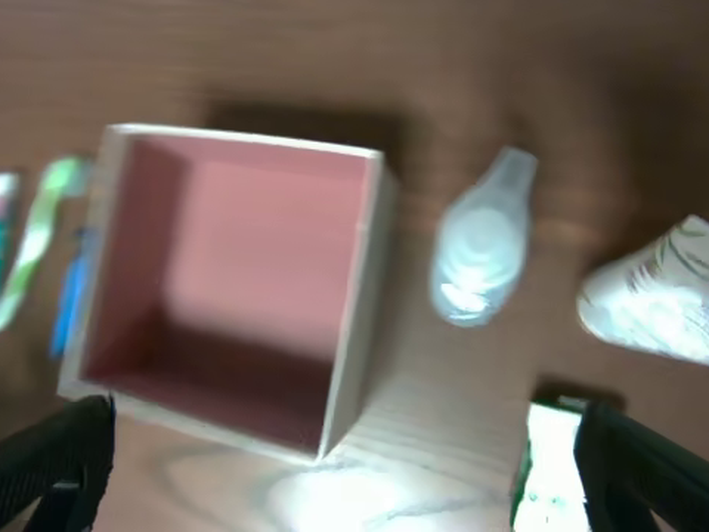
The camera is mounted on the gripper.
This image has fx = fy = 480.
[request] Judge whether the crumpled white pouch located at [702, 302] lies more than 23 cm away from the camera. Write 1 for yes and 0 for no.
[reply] 0
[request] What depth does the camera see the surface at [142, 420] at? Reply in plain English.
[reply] By my estimate, the surface at [142, 420] is 41.0 cm from the camera.
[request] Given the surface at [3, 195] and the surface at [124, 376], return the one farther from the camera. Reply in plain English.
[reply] Between the surface at [124, 376] and the surface at [3, 195], the one that lies farther from the camera is the surface at [3, 195].
